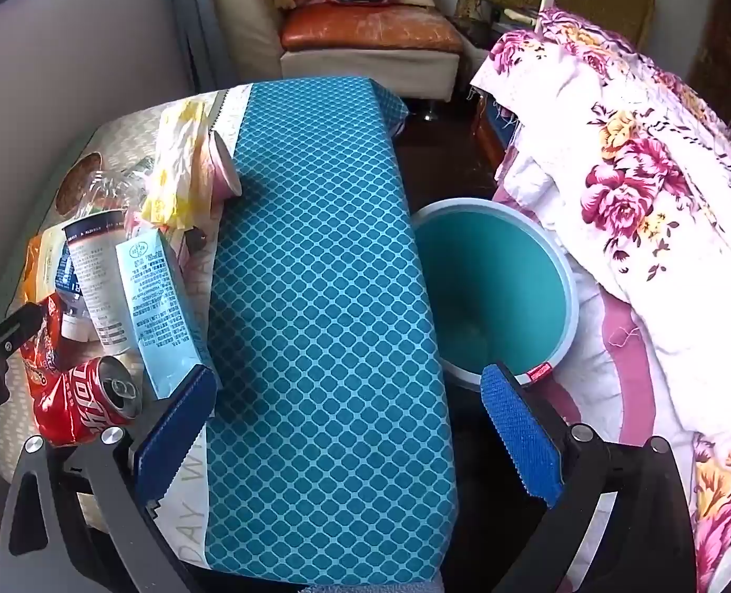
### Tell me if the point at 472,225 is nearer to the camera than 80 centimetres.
Yes.

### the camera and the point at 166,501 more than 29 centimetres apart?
No.

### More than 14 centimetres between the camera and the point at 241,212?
Yes.

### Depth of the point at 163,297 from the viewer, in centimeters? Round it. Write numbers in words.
Eighteen centimetres.

